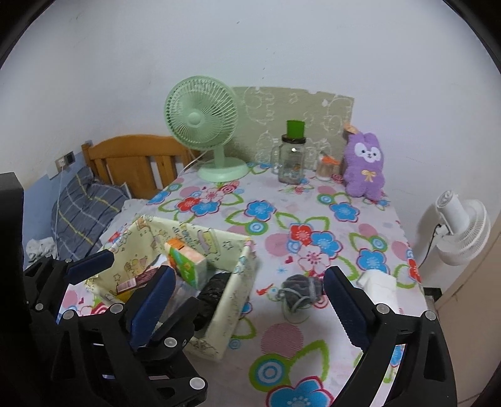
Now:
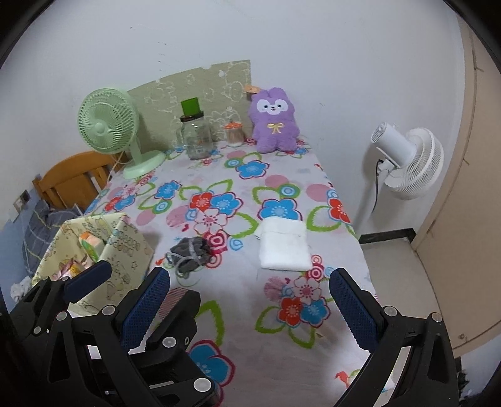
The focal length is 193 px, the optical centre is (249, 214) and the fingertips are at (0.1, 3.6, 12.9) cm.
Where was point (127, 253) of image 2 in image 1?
[244, 283]
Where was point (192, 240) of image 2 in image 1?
[313, 280]
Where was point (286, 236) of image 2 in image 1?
[385, 289]
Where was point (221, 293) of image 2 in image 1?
[328, 333]
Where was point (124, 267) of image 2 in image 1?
[240, 298]
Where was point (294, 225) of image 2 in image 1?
[389, 280]
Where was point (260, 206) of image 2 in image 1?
[358, 254]
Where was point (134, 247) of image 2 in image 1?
[249, 276]
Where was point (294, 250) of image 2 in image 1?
[390, 303]
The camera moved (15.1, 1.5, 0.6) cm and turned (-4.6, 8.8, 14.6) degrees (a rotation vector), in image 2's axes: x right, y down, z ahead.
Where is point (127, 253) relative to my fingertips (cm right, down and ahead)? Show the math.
Same point in image 1: (244, 283)
Lens distortion: too large to triangulate
Depth by eye ≈ 22.9 cm
Right of the camera ≈ -17.2 cm
Down from the camera ≈ 5.5 cm
From the fingertips = (right, down, depth) - fingertips = (-17.2, 5.5, 22.9) - (0.1, 3.6, 12.9) = (-17.3, 1.9, 10.0) cm
If I closed now, would that point be between the fingertips? no
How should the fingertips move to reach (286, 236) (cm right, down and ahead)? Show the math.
Same point in image 1: (385, 289)
Lens distortion: too large to triangulate
Depth by eye ≈ 27.4 cm
Right of the camera = (x - centre x) · depth / focal length = (286 - 249) · 27.4 / 193 = 5.3 cm
Down from the camera = (y - centre y) · depth / focal length = (236 - 214) · 27.4 / 193 = 3.1 cm
From the fingertips = (right, down, depth) - fingertips = (5.3, 3.1, 27.4) - (0.1, 3.6, 12.9) = (5.2, -0.5, 14.5) cm
If I closed now, would that point be between the fingertips? no
